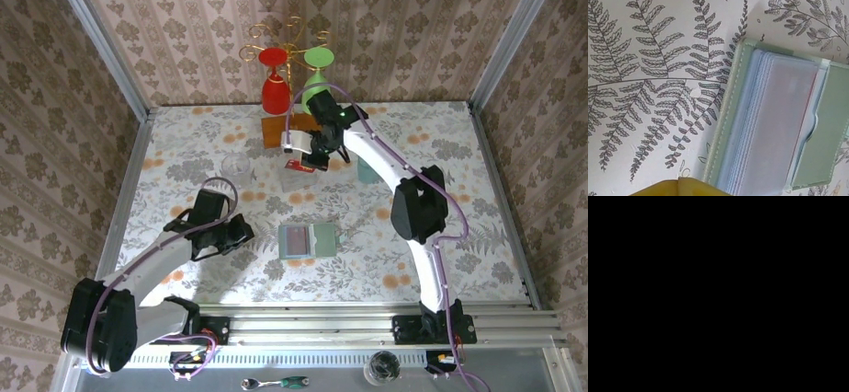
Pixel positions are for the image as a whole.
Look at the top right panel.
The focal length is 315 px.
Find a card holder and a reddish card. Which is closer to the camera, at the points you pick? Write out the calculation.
Card holder: at (831, 128), depth ≈ 25.3 cm
Reddish card: at (787, 95), depth ≈ 19.3 cm
Depths: 19.3 < 25.3
Closer to the camera: reddish card
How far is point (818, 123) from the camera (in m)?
0.238
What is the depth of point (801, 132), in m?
0.215
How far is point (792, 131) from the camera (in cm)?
20.7
